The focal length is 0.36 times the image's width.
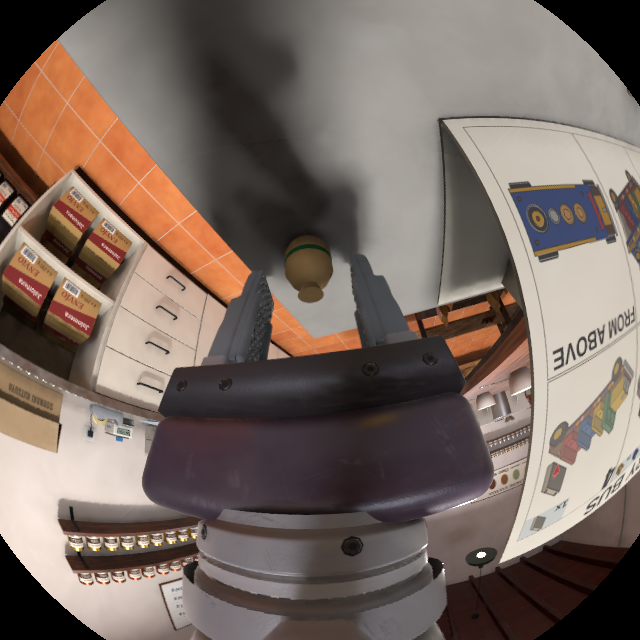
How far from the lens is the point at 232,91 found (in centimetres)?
6.4

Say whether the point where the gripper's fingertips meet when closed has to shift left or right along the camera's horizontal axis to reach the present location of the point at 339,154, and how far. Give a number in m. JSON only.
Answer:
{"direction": "right", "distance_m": 0.017}

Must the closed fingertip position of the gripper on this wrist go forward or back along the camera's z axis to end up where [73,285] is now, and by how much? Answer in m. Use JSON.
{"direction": "forward", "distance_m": 0.391}

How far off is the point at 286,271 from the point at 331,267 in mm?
29

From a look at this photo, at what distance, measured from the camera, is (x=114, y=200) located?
2.391ft

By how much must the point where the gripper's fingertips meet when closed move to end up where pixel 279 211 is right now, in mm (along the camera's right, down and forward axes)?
(-18, -41, -20)

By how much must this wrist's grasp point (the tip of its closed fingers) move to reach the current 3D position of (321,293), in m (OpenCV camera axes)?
(0.008, 0.010, -0.011)

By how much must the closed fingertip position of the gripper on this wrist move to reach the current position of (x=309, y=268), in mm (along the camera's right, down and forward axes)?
(1, -5, -15)

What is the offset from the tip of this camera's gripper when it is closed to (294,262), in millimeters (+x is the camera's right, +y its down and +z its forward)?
(-9, -9, -13)

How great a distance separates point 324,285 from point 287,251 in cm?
3.4

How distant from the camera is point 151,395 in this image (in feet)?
2.526

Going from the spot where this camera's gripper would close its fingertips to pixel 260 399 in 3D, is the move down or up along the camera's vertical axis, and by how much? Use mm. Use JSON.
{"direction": "down", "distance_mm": 48}

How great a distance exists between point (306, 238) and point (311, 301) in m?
0.042

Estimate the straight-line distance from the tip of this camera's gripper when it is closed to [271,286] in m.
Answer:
0.053

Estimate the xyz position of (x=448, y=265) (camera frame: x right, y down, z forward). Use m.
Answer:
(0.113, -0.048, 0.179)

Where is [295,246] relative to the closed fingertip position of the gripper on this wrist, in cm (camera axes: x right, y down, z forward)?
(-0.9, -2.1, -0.7)

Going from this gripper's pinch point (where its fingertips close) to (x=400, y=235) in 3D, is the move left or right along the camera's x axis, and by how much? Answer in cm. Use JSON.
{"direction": "right", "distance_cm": 6.5}

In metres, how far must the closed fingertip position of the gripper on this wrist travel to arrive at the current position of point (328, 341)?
2.120

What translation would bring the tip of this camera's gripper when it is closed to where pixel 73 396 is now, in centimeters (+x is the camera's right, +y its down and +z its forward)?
(-88.4, 30.3, 31.0)

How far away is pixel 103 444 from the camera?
797 mm
